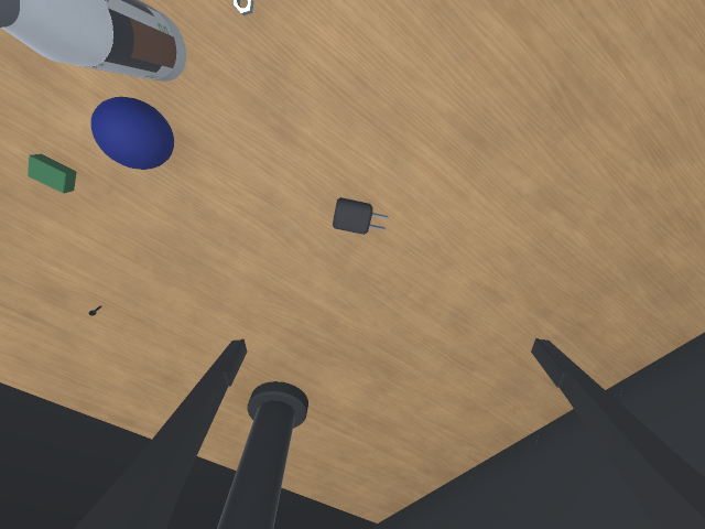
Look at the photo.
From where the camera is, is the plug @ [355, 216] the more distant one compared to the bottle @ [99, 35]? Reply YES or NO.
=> YES.
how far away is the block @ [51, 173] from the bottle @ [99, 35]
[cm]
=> 19.1
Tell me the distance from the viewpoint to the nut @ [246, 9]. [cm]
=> 22.2
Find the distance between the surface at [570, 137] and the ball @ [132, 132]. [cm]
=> 37.9
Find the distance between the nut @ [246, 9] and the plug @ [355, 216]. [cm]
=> 18.4
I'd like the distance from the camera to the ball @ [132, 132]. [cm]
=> 22.2
